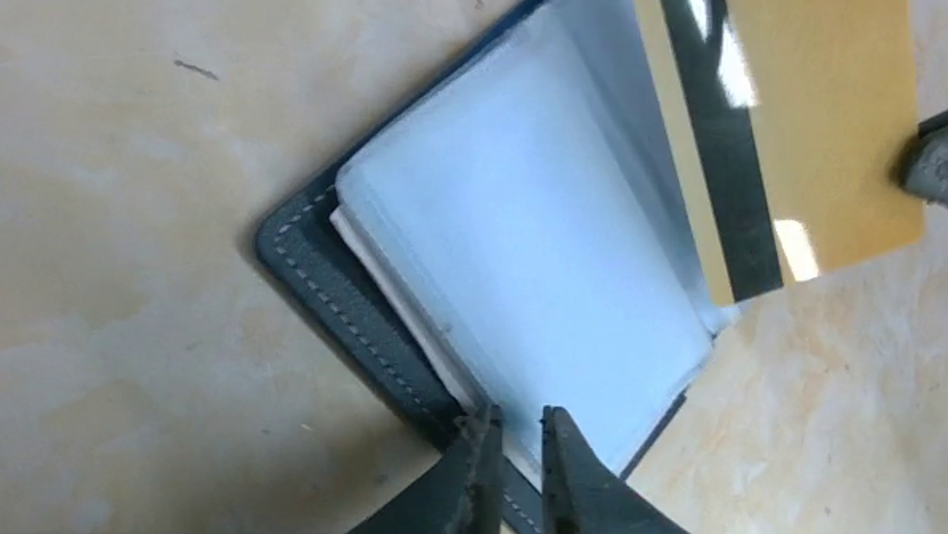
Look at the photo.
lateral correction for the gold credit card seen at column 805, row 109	Right.
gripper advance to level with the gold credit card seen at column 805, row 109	5 centimeters.
